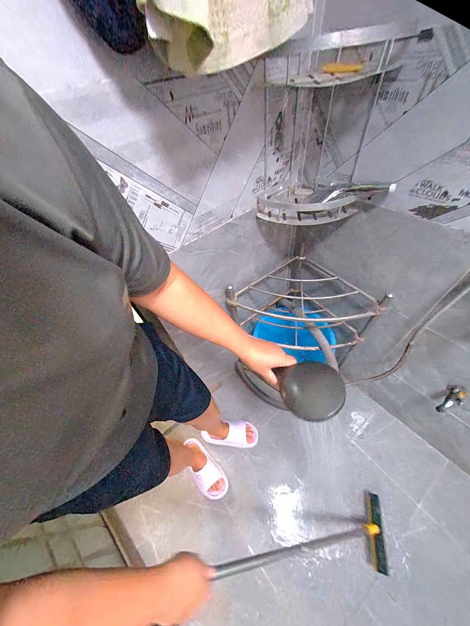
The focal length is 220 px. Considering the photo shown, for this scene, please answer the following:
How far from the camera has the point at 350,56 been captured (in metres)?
0.423

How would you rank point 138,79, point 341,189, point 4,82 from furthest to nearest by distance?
point 341,189 > point 138,79 > point 4,82

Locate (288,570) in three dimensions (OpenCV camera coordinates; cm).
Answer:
(19.8, 95.4, 80.3)

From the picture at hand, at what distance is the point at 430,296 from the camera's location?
0.637 m

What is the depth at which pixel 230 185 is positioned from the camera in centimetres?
56.7

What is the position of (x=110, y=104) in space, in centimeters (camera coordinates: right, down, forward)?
(-19.6, -32.9, 34.2)

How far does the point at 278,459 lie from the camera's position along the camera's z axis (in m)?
1.008

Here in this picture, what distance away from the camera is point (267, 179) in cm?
64.9

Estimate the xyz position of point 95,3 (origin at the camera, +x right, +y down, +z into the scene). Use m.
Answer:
(-0.173, -0.386, 0.270)

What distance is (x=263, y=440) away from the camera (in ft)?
3.495

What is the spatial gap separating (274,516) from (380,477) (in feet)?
1.589

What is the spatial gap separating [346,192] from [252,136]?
28.4 cm

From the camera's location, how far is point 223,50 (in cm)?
28.0

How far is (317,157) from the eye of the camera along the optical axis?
2.191ft

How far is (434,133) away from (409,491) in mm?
1238

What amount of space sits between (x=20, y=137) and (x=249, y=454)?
120.1 centimetres

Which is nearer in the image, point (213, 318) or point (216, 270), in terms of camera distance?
point (213, 318)

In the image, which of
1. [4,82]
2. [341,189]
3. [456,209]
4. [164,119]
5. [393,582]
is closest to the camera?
[4,82]

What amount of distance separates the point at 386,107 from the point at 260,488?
133.1cm

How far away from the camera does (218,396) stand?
3.887 feet

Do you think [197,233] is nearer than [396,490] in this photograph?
Yes

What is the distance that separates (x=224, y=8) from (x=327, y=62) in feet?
1.004

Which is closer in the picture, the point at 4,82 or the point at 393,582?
the point at 4,82
